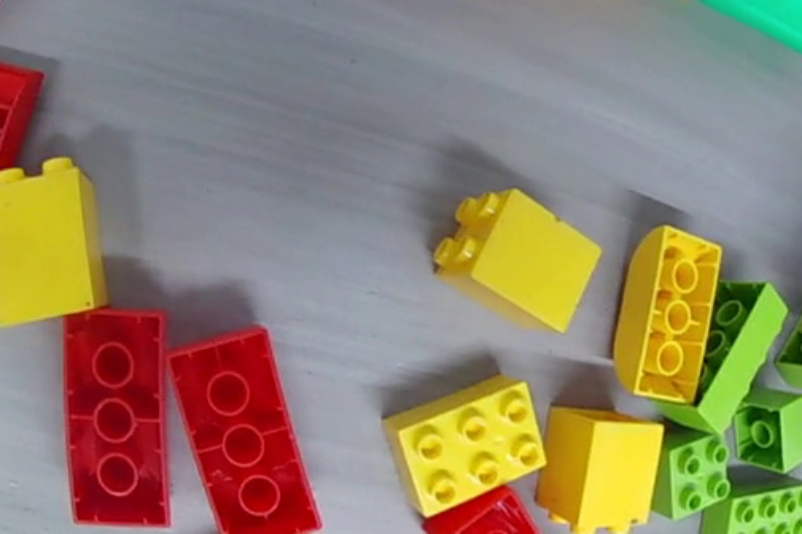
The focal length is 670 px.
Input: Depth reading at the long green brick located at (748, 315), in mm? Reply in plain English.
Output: The depth of the long green brick located at (748, 315) is 266 millimetres.
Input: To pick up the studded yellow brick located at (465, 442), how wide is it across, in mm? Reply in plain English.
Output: The studded yellow brick located at (465, 442) is roughly 34 millimetres across.
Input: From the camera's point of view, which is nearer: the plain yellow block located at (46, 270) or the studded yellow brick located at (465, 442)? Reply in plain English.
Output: Of the studded yellow brick located at (465, 442) and the plain yellow block located at (46, 270), the one nearer the lens is the plain yellow block.
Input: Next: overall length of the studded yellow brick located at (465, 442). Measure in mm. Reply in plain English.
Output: The estimated length of the studded yellow brick located at (465, 442) is 49 millimetres.
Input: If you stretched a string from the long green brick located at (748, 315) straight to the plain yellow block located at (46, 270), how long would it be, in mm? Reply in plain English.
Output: The long green brick located at (748, 315) and the plain yellow block located at (46, 270) are 258 millimetres apart.
